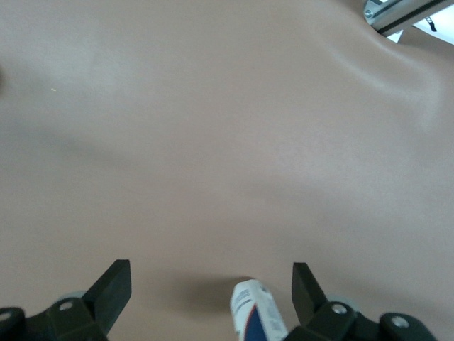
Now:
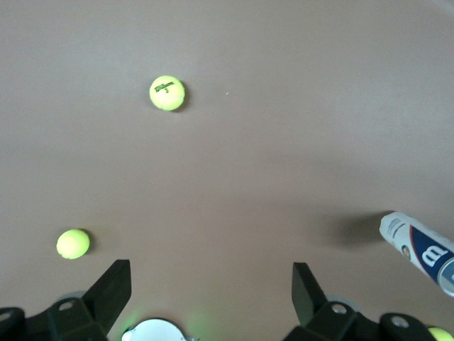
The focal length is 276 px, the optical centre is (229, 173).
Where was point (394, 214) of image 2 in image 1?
[250, 282]
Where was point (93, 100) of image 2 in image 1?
out of view
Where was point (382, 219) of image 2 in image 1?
[236, 286]
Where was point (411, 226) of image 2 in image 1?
[254, 306]
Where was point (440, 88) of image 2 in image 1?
[319, 141]
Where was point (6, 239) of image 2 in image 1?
out of view
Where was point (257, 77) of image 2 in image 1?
[99, 78]
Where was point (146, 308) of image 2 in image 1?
out of view
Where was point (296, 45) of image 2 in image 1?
[156, 50]
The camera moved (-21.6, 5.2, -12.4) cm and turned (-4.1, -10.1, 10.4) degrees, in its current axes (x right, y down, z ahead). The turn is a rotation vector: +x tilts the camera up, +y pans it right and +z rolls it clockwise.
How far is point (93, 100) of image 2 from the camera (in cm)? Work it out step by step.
Match in image 1: out of view, so can't triangulate
Depth by eye ≈ 60.5 cm
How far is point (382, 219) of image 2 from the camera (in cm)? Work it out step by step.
Match in image 1: (236, 286)
Lens distortion: small
With the camera's turn undone = (236, 286) rotated by (4.1, 10.1, -10.4) degrees = (303, 259)
Shift in x = 303 - 382 = -79 px
Pixels from centre = 303 - 229 = 74 px
Depth = (focal length * move right - pixels from centre * move ahead) / shift = (276 * (-21.6) - 74 * (-12.4)) / (-79) = (-5961.6 - (-917.6)) / (-79) = -5044 / (-79) = 63.8 cm
